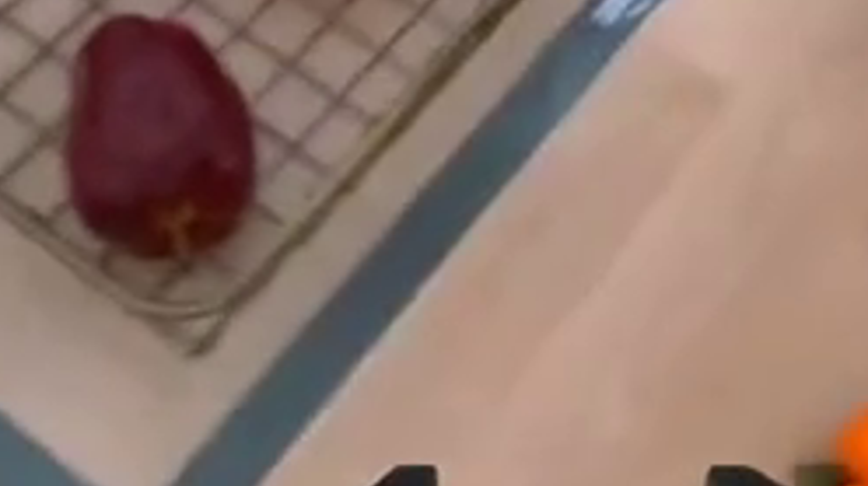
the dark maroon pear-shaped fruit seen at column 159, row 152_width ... 6cm.
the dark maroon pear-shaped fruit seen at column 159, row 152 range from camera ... 37cm.
